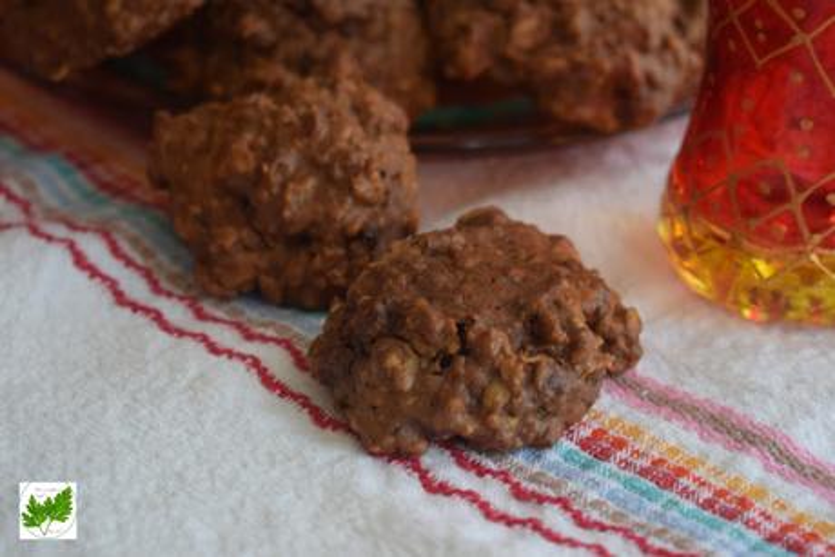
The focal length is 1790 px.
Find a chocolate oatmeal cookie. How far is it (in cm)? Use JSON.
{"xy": [474, 340], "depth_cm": 32.5}
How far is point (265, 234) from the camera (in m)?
0.371
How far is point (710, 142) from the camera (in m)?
0.376
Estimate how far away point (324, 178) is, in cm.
36.6
